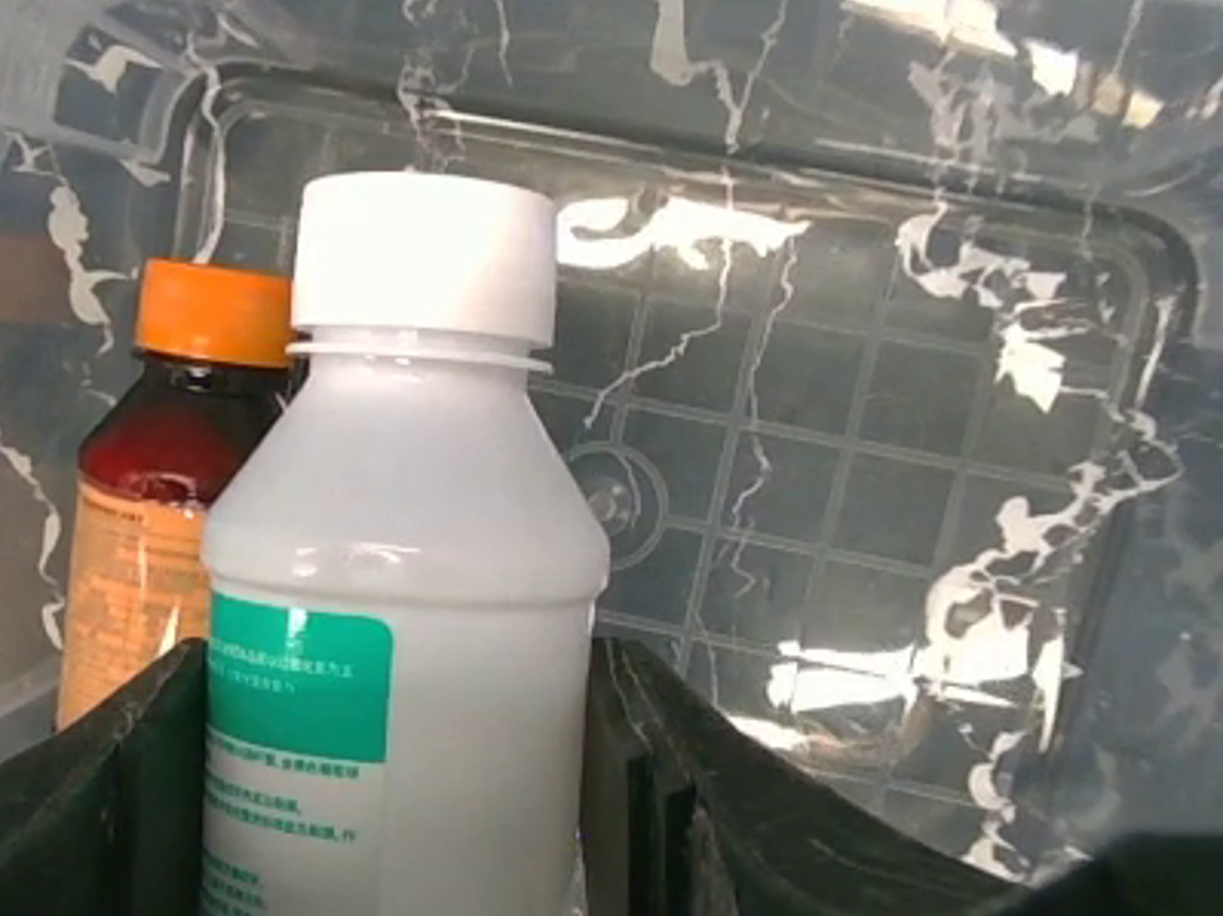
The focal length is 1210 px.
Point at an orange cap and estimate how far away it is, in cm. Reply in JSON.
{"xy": [206, 314], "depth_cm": 20.8}
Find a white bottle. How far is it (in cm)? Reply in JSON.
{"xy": [403, 546], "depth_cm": 11.7}
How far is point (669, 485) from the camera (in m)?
0.239
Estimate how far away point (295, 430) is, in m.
0.126
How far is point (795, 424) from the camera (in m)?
0.234
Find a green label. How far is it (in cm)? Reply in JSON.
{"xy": [301, 675], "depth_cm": 11.9}
